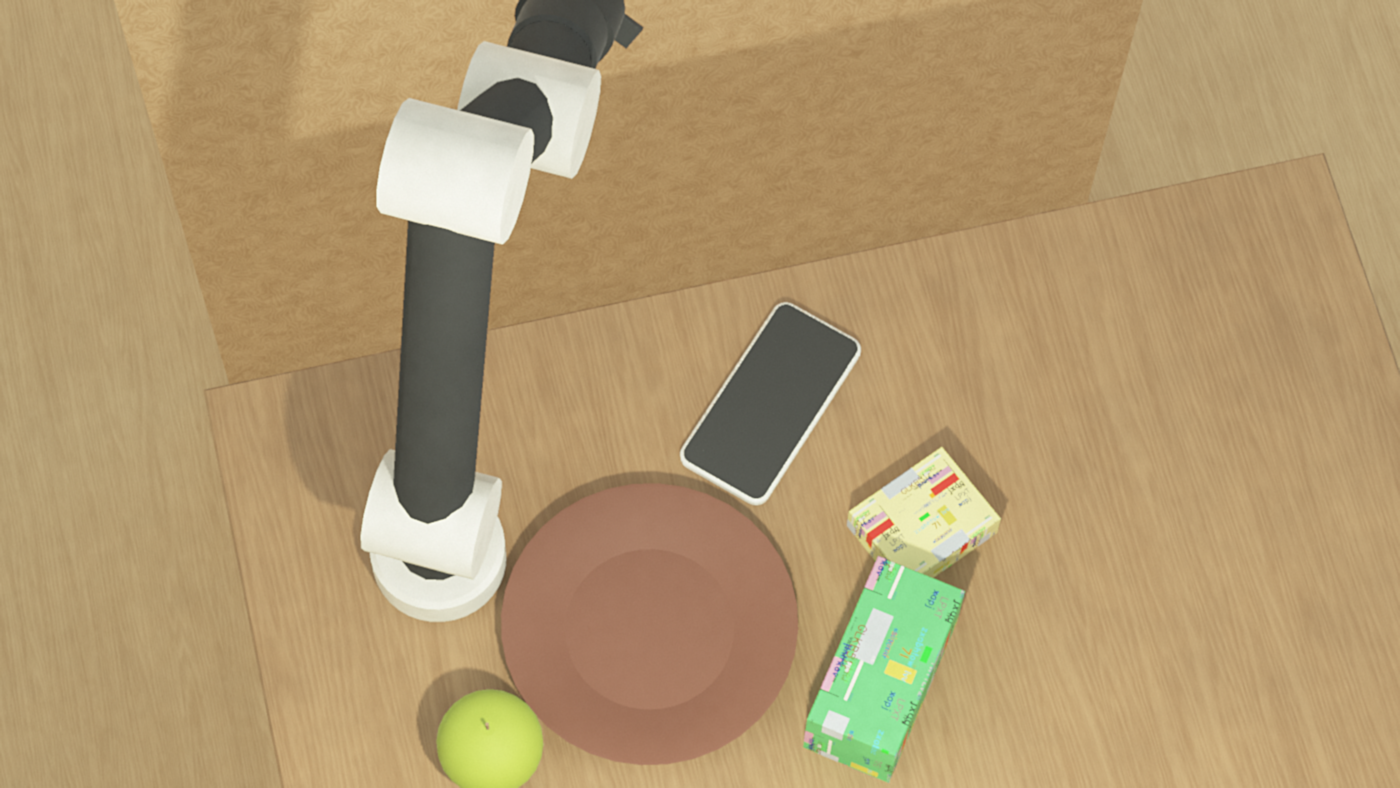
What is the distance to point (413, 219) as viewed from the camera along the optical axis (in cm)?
205.6

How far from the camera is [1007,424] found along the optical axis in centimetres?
243.4

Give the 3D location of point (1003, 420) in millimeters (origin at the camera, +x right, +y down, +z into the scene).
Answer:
(222, 19, 2435)

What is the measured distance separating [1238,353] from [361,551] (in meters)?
0.659

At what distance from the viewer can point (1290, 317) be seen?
2.470 metres

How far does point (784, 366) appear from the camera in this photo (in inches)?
96.07

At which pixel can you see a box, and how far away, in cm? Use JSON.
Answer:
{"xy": [925, 517], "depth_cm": 237.2}

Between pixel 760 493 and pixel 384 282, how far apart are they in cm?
84.7

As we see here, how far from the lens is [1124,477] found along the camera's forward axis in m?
2.419

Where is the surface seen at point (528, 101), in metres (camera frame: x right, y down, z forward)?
(-0.110, -0.187, 2.131)

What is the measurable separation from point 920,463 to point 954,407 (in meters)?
0.070

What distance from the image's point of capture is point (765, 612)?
7.750 ft

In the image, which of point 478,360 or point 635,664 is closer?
point 478,360

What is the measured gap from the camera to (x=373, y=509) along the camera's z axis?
2.269 m

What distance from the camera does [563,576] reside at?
2374 mm

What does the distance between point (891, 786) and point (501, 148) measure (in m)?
0.580

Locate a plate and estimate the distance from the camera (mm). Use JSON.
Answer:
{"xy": [649, 624], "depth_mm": 2366}

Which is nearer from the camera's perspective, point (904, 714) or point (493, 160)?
point (493, 160)

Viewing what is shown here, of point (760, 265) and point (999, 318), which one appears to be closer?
point (999, 318)
